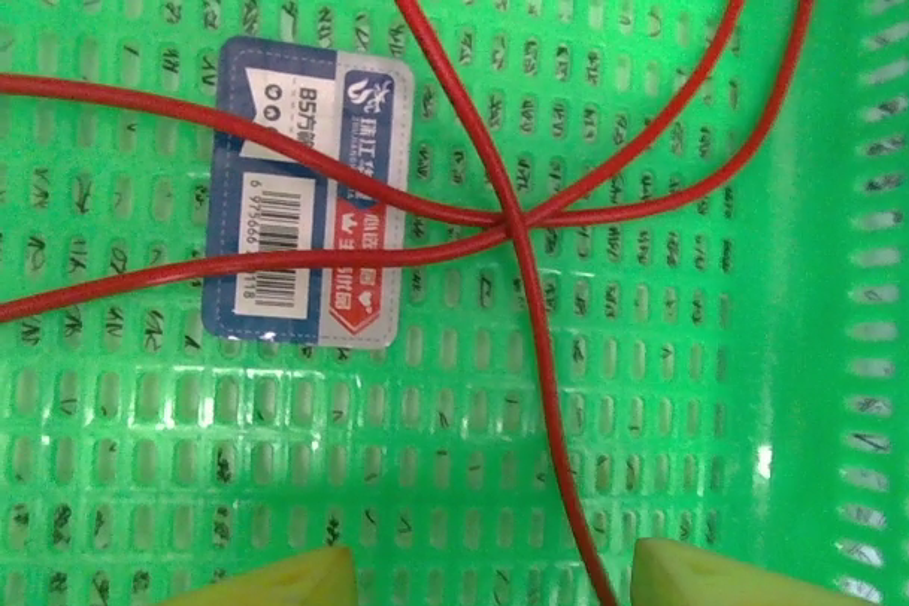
In a selfie-style mirrored version of this photo, is the green basket at (754,339) on the right side? Answer: No
Would the part of the green basket at (754,339) be in the half of this photo touching the neighbouring image if the neighbour went on the right? Answer: Yes
